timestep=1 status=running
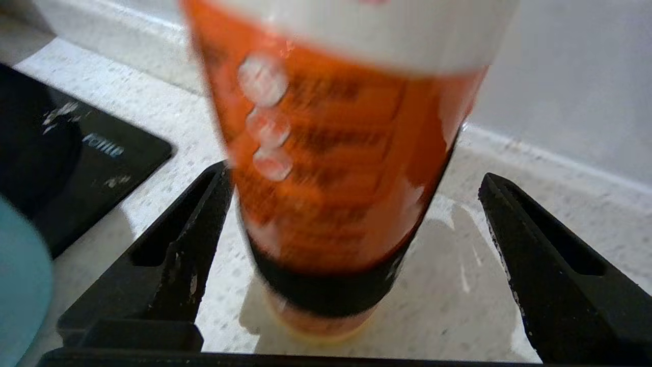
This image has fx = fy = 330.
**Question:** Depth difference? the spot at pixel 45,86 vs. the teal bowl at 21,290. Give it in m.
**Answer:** 0.116 meters

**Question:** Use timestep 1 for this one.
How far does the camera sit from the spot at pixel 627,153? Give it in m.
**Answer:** 0.171 meters

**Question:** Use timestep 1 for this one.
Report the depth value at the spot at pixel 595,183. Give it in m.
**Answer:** 0.176 meters

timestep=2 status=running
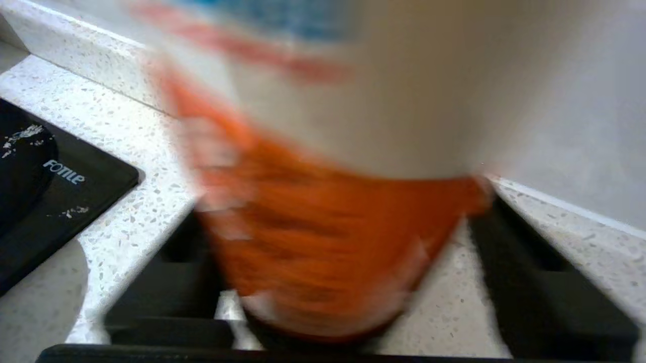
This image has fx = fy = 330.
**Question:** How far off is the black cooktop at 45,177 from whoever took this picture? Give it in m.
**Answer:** 0.201 meters

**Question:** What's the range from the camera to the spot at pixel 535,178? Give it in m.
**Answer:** 0.172 meters

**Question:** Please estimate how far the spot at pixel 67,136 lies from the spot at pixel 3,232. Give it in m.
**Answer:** 0.078 meters

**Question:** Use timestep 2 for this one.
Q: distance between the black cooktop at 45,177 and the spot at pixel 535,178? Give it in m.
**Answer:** 0.287 meters

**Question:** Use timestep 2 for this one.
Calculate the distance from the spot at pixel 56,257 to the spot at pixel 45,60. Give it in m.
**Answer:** 0.224 meters

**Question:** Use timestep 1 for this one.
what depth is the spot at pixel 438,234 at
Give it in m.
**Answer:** 0.182 meters

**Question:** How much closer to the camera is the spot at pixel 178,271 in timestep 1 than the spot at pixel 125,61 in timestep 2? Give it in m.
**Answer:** 0.155 meters

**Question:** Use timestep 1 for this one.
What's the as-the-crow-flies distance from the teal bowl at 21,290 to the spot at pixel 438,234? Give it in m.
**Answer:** 0.197 meters

